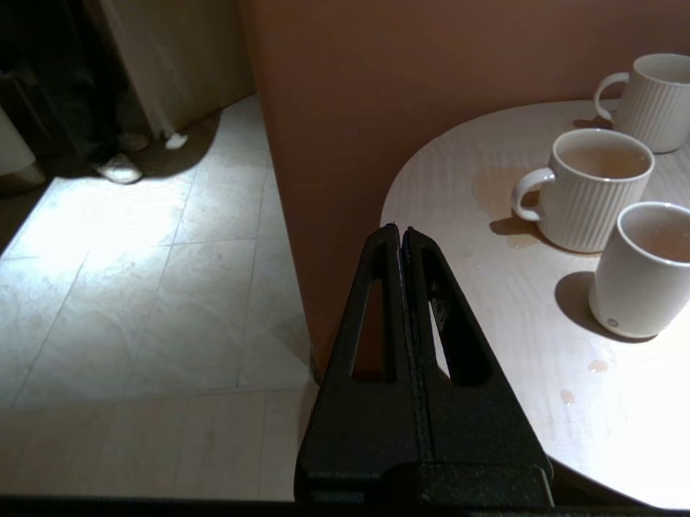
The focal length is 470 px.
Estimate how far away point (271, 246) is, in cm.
165.0
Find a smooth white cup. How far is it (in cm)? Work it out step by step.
Position in the image: (643, 288)
Opposite edges: (602, 325), (689, 210)
Size in the image = sqrt((689 - 602)^2 + (325 - 210)^2) = 144 px
Physical size ≈ 11.8 cm
Distance = focal length * physical size / size in the image = 470 * 11.8 / 144 = 38.5 cm
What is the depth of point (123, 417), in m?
1.237
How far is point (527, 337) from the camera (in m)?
0.431
